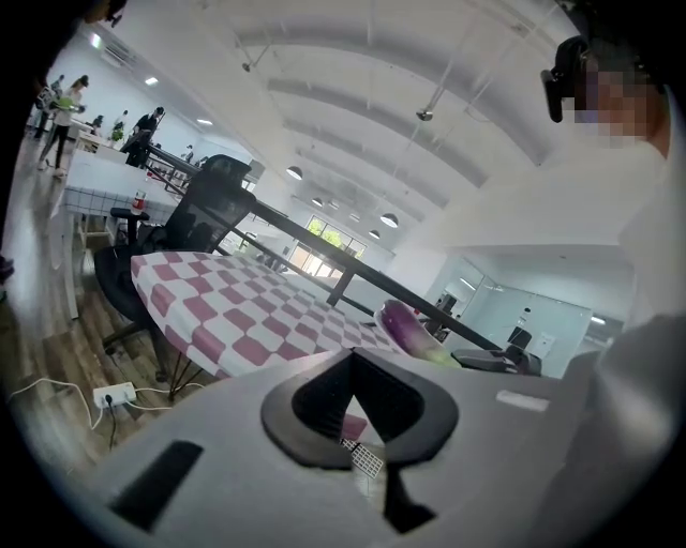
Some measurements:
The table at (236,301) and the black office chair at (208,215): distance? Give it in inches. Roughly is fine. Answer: Estimated: 27 inches.
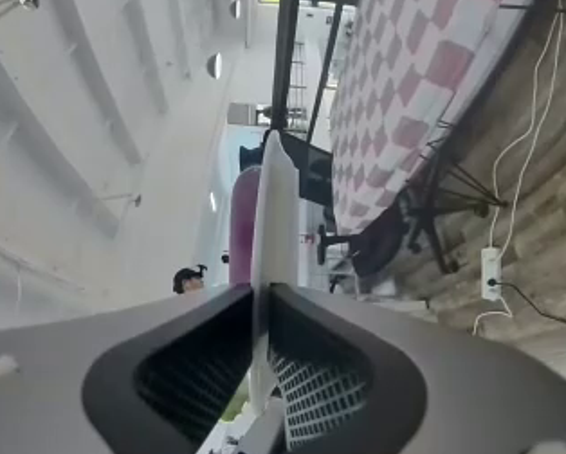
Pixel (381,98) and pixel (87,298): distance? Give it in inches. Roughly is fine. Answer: Estimated: 180 inches.
